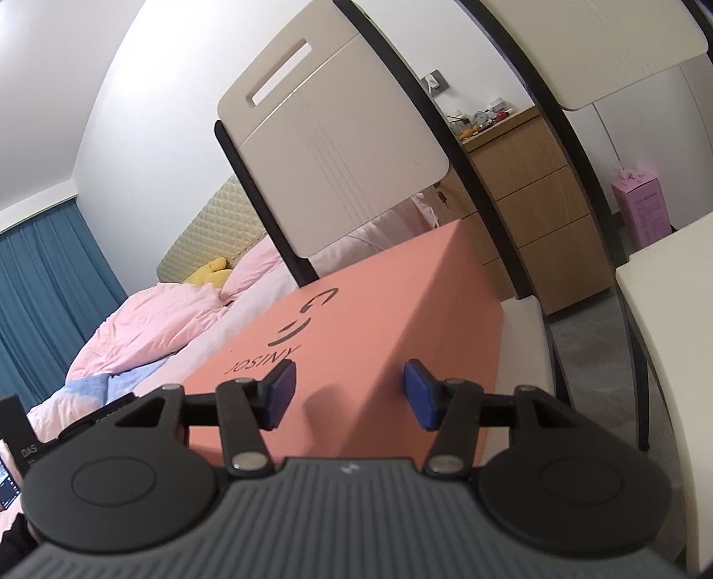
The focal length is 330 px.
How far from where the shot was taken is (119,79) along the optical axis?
163.2 centimetres

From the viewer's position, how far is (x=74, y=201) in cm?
249.6

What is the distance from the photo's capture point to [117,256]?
2.538 m

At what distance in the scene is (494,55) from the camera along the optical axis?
0.908m

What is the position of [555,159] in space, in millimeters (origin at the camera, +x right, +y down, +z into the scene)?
(520, -318, 666)

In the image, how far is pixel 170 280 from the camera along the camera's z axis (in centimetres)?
210.2

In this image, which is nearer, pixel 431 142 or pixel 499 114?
pixel 431 142

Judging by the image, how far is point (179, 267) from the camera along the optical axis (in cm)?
199.2

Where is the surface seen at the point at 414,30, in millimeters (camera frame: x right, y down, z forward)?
(259, -984, 978)

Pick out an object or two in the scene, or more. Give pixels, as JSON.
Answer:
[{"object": "pink carton", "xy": [642, 209]}]

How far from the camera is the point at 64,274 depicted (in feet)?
7.499

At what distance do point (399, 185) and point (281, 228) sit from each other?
0.719 feet

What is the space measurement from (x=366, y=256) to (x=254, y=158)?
345 mm

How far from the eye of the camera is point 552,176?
0.689 metres

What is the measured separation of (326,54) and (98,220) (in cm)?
312.2

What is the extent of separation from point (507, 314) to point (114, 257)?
3.266 meters

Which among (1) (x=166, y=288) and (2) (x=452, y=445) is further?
(1) (x=166, y=288)

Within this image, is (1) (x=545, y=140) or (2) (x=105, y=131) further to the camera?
(2) (x=105, y=131)
